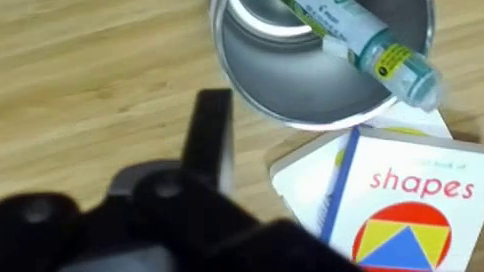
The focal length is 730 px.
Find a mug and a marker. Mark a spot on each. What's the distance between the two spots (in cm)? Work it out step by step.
Mug: pixel (300, 84), depth ≈ 33.2 cm
Marker: pixel (341, 19), depth ≈ 30.2 cm
Offset in the image plane ≈ 3.4 cm
Depth offset = 33.2 − 30.2 = 3.0 cm
Straight-line distance = √(offset in the image plane² + depth offset²) = √(3.4² + 3.0²) = 4.5 cm
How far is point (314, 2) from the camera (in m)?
0.311
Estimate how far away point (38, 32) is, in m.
0.368
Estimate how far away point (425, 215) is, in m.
0.414
